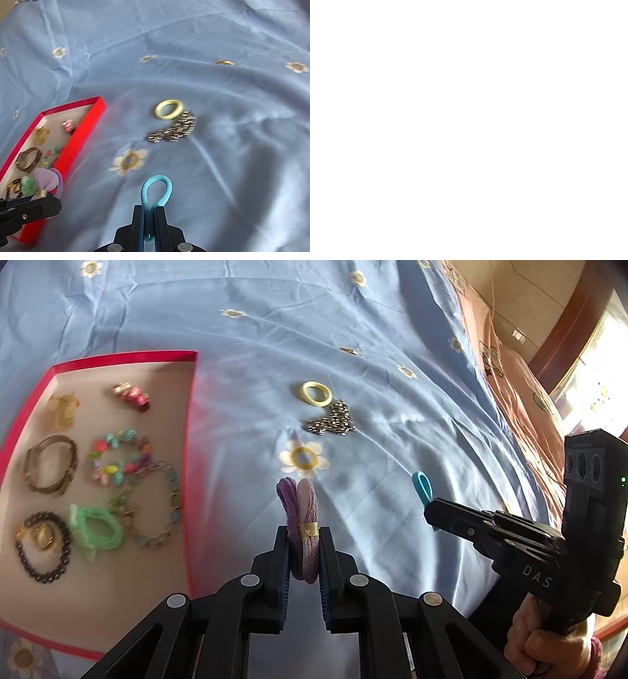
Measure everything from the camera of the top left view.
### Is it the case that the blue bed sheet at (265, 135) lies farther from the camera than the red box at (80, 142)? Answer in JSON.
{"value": false}

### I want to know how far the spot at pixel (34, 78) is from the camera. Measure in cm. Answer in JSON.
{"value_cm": 60.3}

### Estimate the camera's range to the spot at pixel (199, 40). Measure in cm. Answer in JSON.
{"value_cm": 42.7}

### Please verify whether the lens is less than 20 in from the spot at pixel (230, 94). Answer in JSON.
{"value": true}

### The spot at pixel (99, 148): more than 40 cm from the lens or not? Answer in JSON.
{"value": false}

